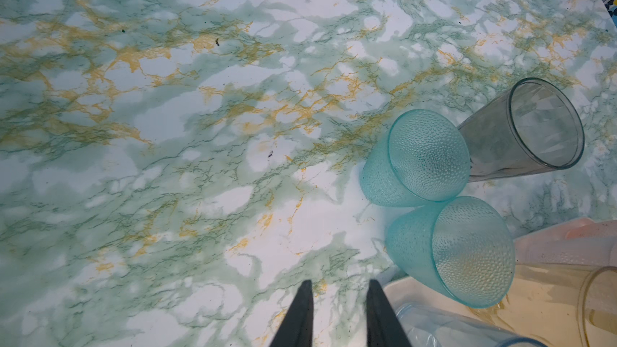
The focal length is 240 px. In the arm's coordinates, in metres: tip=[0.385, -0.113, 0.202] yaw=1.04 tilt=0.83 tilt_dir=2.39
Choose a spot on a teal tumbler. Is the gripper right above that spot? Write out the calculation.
Teal tumbler: at (416, 169)
Spot straight below the gripper: (296, 261)
Gap right in the picture ≈ 0.087 m
Gap up in the picture ≈ 0.072 m
Picture right, in the arm's axes = (cos(yaw), sin(yaw)) = (cos(1.04), sin(1.04)) = (0.506, 0.862)
Picture up, in the arm's axes = (-sin(yaw), cos(yaw)) = (-0.862, 0.506)
Move = gap right · picture right + gap up · picture up = 0.087 · (0.506, 0.862) + 0.072 · (-0.862, 0.506) = (-0.018, 0.111) m
Target = tip + move = (0.385, -0.113) + (-0.018, 0.111) = (0.367, -0.002) m
Length of the move = √((-0.018)² + 0.111²) = 0.112 m
Lined up (within 0.02 m)? 0.112 ≥ 0.02, so no
